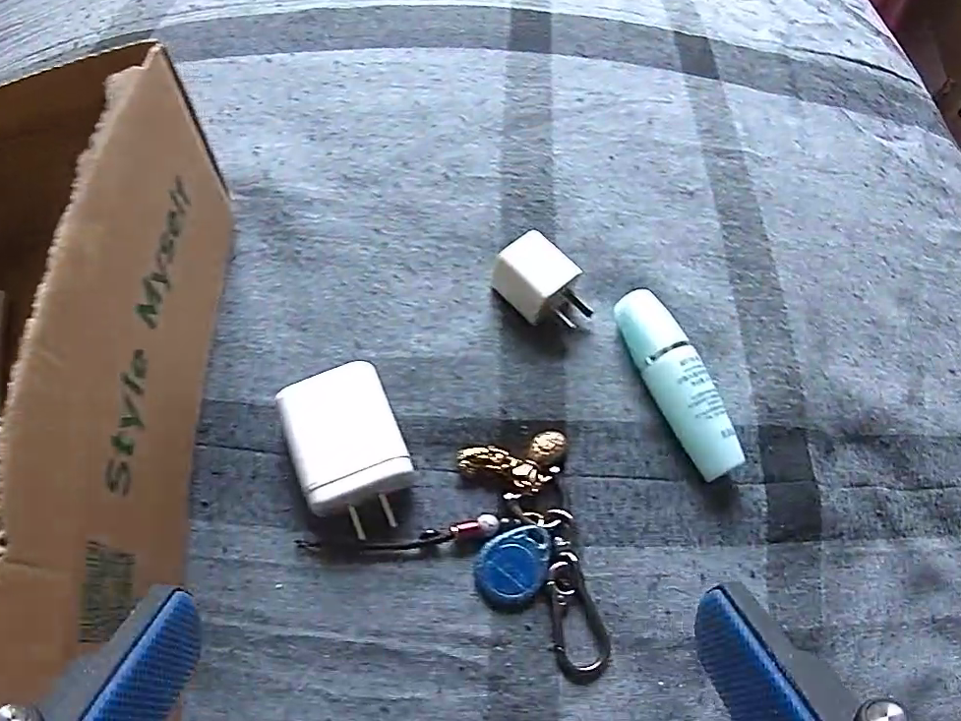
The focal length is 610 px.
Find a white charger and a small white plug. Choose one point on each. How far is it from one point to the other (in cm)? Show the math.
White charger: at (340, 426), depth ~ 22.8 cm
Small white plug: at (531, 274), depth ~ 25.3 cm
Difference in the image plane ~ 10.0 cm
Depth difference = 25.3 - 22.8 = 2.5 cm
Distance = sqrt(difference in the image plane**2 + depth difference**2) = sqrt(10.0**2 + 2.5**2) = 10.3 cm
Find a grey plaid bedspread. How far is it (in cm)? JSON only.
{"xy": [439, 35], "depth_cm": 33.8}
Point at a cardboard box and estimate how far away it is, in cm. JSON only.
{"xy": [78, 204], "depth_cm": 14.9}
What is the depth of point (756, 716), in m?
0.082
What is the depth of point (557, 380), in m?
0.257
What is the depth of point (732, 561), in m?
0.226
